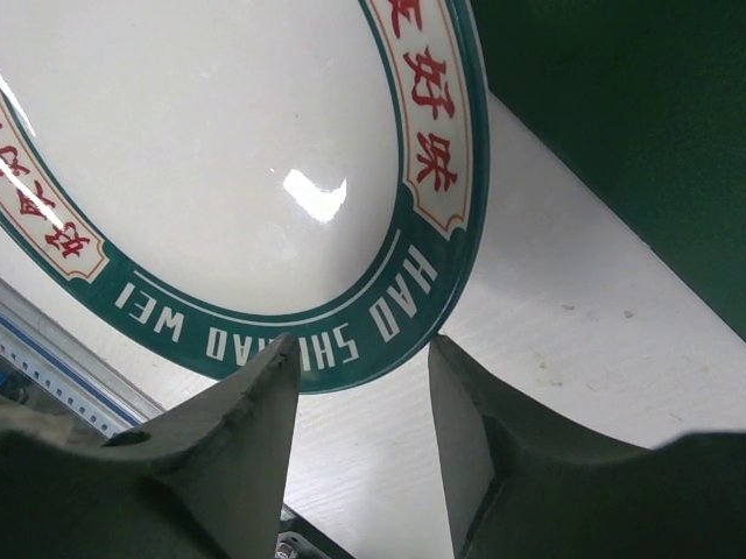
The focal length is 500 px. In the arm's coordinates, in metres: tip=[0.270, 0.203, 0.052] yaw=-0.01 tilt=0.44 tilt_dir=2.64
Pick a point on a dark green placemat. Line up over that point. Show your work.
Dark green placemat: pixel (689, 151)
Where the gripper would land: (379, 317)
Error right in the picture ≈ 0.068 m
Error up in the picture ≈ 0.058 m
Picture right, in the arm's axes = (cos(yaw), sin(yaw)) = (cos(-0.01), sin(-0.01)) = (1.000, -0.010)
Picture up, in the arm's axes = (-sin(yaw), cos(yaw)) = (0.010, 1.000)
Move = error right · picture right + error up · picture up = 0.068 · (1.000, -0.010) + 0.058 · (0.010, 1.000) = (0.069, 0.057) m
Target = tip + move = (0.270, 0.203) + (0.069, 0.057) = (0.339, 0.260) m
Length of the move = √(0.069² + 0.057²) = 0.089 m
Already lined up (within 0.02 m)? 0.089 ≥ 0.02, so no
